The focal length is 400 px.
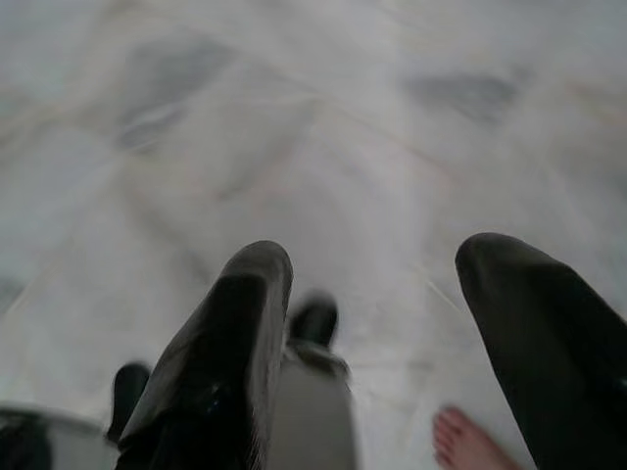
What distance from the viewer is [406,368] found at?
62.0 cm

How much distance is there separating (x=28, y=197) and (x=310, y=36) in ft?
2.058

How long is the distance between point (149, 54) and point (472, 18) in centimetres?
63.2

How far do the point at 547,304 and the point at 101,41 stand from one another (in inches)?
36.59

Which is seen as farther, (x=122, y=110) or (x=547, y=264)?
(x=122, y=110)

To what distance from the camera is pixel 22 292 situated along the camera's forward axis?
2.377ft

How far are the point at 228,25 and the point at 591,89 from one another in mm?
709

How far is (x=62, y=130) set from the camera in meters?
0.772

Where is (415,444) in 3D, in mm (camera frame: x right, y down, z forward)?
(155, 331, 609)

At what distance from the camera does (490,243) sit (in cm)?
9.3

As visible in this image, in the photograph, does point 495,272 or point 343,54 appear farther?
point 343,54

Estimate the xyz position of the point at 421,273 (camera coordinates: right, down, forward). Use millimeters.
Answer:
(170, 71, 636)

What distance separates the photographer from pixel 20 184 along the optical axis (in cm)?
77.1

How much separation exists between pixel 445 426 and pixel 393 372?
11.0 cm

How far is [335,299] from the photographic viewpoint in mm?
643

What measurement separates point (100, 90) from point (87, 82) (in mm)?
32

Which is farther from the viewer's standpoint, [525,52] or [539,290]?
[525,52]

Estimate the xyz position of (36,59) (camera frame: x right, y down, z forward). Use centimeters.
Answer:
(-55.6, -33.9, 78.7)

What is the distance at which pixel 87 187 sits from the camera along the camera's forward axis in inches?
29.81

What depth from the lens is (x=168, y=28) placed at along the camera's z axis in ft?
2.512

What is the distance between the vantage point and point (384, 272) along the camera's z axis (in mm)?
641
